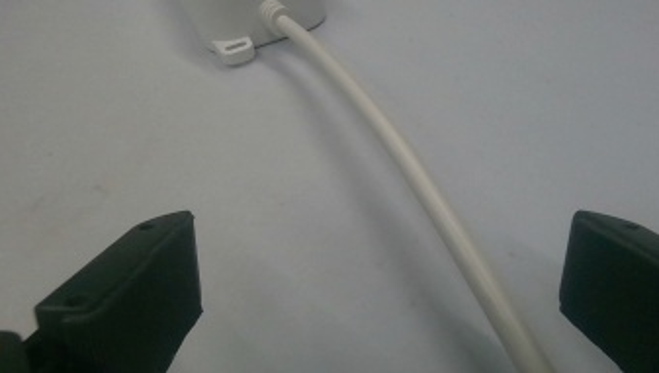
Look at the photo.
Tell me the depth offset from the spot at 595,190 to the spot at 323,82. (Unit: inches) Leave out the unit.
2.1
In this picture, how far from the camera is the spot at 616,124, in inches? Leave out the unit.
6.5
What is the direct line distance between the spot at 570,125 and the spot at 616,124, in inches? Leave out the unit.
0.7
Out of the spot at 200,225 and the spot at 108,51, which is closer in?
spot at 200,225
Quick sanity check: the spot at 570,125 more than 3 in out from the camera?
Yes.
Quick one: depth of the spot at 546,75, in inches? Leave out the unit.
7.4
